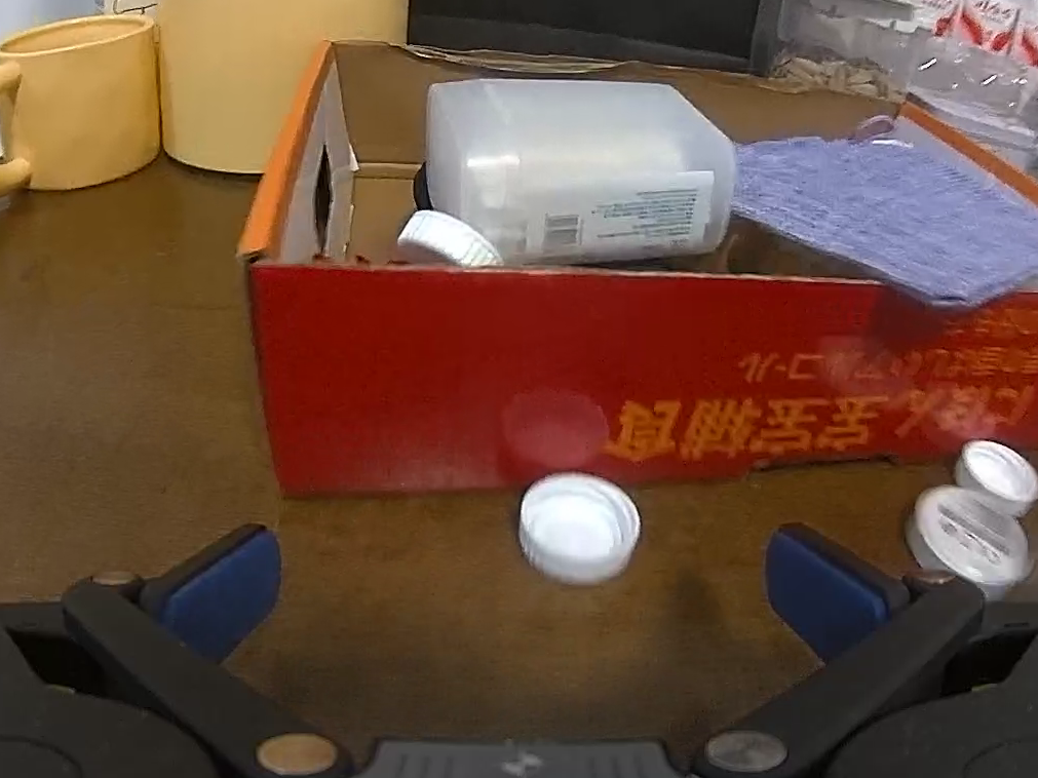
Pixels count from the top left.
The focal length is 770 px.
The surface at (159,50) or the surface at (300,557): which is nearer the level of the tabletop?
The surface at (300,557)
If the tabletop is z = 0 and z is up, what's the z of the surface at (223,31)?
About 78 mm
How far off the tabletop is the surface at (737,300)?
About 66 mm
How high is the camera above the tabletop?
About 148 mm
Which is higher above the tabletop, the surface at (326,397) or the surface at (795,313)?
The surface at (795,313)
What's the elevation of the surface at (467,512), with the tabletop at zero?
About 0 mm
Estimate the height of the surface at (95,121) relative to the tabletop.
About 36 mm
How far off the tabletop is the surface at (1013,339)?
About 53 mm
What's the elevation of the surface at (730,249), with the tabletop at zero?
About 52 mm
